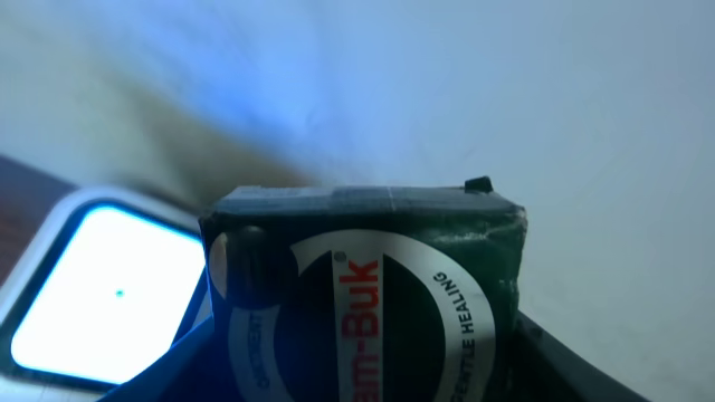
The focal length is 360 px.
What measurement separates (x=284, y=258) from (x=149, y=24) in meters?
0.15

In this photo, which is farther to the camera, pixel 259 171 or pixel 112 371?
pixel 259 171

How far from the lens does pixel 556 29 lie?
156 millimetres

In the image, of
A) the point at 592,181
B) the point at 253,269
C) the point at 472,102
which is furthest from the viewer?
the point at 592,181

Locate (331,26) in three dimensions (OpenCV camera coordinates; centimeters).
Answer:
(-1.0, -7.6, 15.9)

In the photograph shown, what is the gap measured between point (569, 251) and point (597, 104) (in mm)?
140

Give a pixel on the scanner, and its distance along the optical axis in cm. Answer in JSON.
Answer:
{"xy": [101, 278], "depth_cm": 17.5}

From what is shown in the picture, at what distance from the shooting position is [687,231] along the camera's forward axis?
0.829ft

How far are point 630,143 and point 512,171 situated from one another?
0.204ft

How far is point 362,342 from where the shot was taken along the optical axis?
0.07 m

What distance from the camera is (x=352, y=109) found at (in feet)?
0.63

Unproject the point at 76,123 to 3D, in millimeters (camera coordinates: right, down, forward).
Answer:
(-160, -44, 206)

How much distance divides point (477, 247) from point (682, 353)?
0.55 metres

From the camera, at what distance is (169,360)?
0.06 m

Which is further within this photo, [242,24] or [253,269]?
[242,24]

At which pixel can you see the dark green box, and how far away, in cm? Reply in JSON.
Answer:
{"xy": [380, 257], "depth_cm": 6.6}

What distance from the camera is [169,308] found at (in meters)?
0.19

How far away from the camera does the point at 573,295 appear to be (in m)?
0.33

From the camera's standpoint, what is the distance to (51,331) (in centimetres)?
16.1
